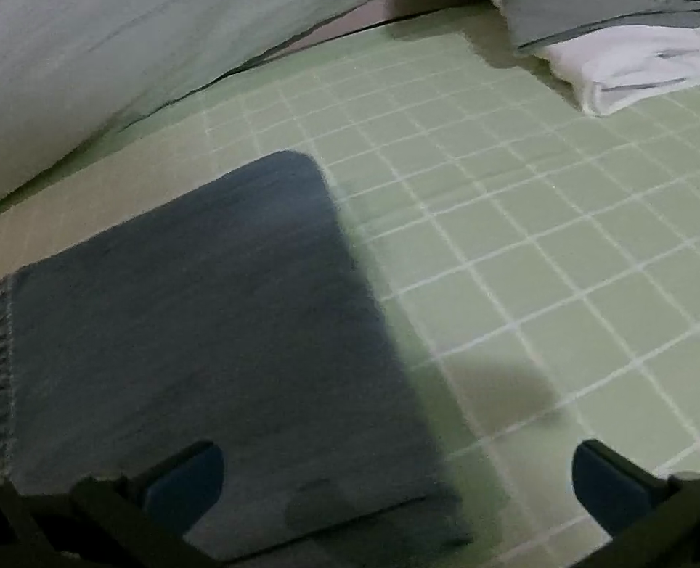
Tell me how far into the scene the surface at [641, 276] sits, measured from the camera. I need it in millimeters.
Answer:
238
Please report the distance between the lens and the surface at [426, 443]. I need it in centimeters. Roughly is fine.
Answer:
18
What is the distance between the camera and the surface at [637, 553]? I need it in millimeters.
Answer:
59
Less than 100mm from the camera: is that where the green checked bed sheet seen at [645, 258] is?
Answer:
No
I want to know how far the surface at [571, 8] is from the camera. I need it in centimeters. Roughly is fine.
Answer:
35
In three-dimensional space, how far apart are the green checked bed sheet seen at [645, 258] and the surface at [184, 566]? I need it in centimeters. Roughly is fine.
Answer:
26
